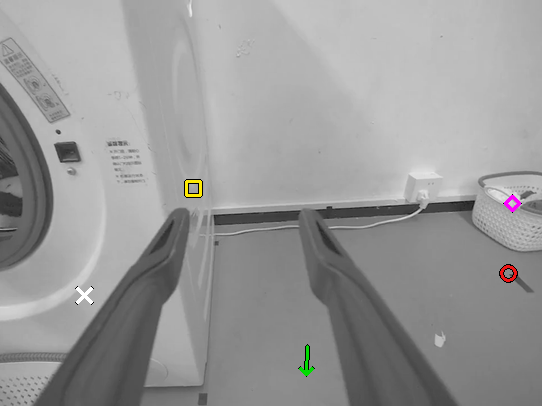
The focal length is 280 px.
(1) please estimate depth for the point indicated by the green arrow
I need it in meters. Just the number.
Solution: 0.543
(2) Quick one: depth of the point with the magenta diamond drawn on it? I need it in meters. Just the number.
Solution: 0.921
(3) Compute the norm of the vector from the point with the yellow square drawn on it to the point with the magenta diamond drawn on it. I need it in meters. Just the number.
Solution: 0.974
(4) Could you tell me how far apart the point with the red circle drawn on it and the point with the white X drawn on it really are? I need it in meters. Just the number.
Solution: 1.025
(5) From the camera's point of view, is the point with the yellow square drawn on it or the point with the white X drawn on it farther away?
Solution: point with the yellow square drawn on it
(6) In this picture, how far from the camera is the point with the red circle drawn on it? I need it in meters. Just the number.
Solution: 0.812
